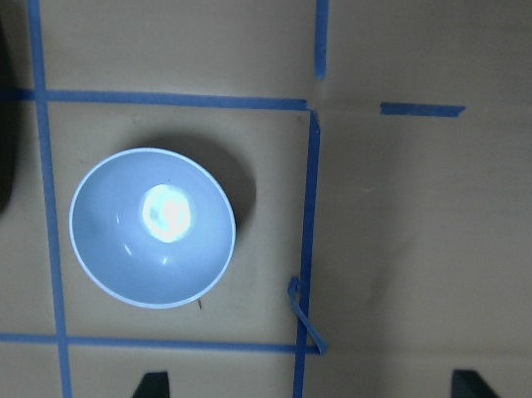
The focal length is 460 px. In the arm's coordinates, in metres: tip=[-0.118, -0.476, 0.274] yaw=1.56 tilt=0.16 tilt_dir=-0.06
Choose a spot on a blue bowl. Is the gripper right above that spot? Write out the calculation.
Blue bowl: pixel (152, 221)
Going straight down, the gripper lands at: (292, 196)
Gap right in the image ≈ -0.132 m
Gap up in the image ≈ -0.021 m
Image right, in the arm's axes = (cos(yaw), sin(yaw)) = (cos(1.56), sin(1.56)) = (0.011, 1.000)
Image up, in the arm's axes = (-sin(yaw), cos(yaw)) = (-1.000, 0.011)
Move = gap right × image right + gap up × image up = -0.132 × (0.011, 1.000) + (-0.021) × (-1.000, 0.011) = (0.020, -0.132) m
New position = tip + move = (-0.118, -0.476) + (0.020, -0.132) = (-0.098, -0.608) m
Distance to move = √(0.020² + (-0.132)²) = 0.134 m
Lined up (within 0.02 m)? 0.134 ≥ 0.02, so no
